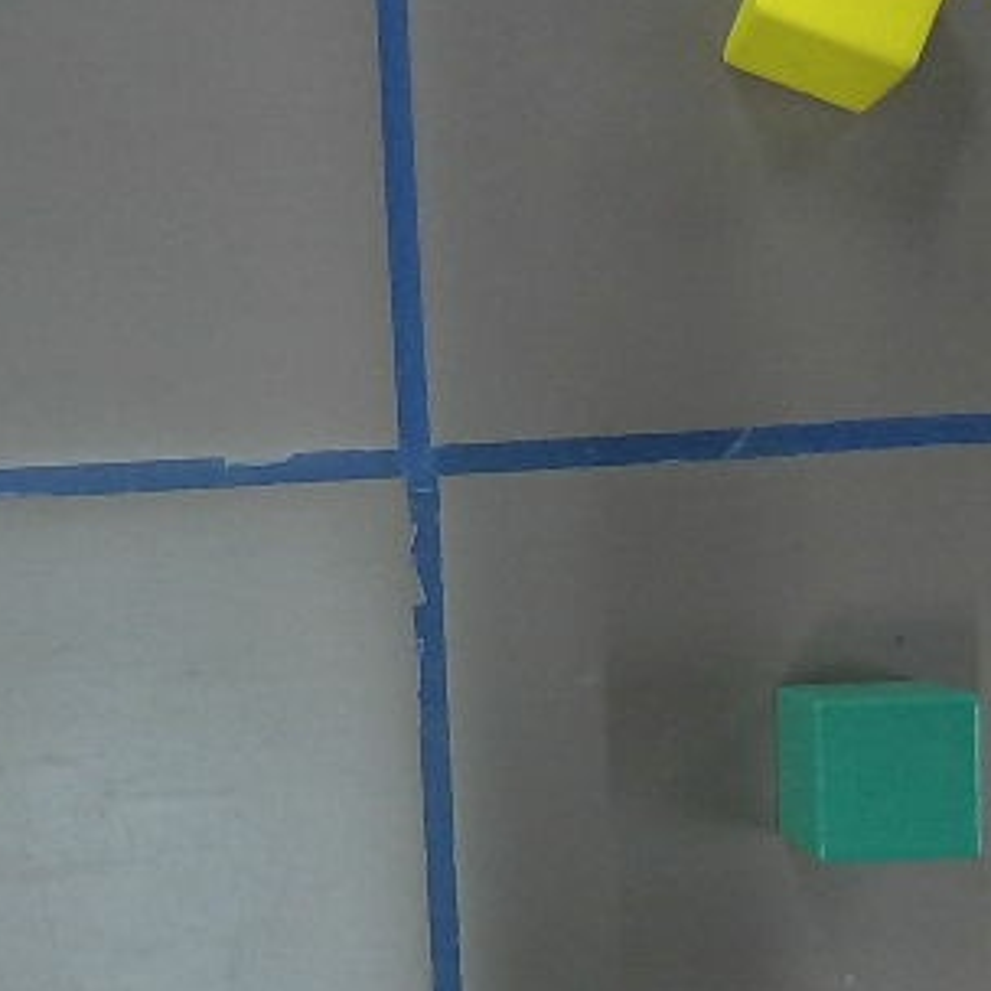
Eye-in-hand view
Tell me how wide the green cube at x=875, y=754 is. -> 0.059 m.
